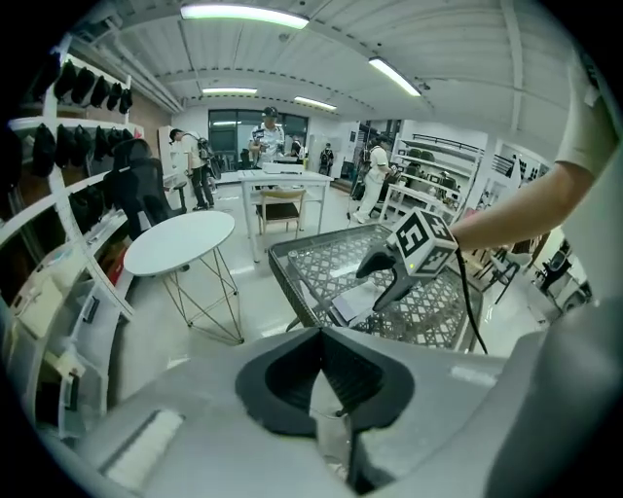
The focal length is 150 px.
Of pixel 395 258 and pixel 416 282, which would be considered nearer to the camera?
pixel 416 282

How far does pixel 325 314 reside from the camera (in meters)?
0.310

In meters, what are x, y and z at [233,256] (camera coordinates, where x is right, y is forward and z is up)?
(-0.850, 1.406, -0.041)

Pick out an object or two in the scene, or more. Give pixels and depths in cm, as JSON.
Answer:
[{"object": "basket", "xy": [291, 291], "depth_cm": 35.5}]

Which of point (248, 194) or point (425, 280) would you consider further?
point (248, 194)

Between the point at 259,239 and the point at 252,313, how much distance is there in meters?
0.983

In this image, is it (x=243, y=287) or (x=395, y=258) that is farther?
(x=243, y=287)

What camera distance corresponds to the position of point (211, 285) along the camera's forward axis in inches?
41.98

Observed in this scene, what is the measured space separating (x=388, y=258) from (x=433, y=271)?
0.090 metres

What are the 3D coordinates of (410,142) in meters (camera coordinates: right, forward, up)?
(2.179, 2.554, 2.530)

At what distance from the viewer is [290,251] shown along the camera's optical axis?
0.487 meters

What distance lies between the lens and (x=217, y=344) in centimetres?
71.4

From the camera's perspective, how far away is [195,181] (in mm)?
1914

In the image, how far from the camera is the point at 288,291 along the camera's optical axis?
372 millimetres

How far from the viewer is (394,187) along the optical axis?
2095 mm

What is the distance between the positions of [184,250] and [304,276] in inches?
16.18

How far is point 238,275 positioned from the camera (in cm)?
120.3

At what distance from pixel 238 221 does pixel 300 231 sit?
38.56 inches
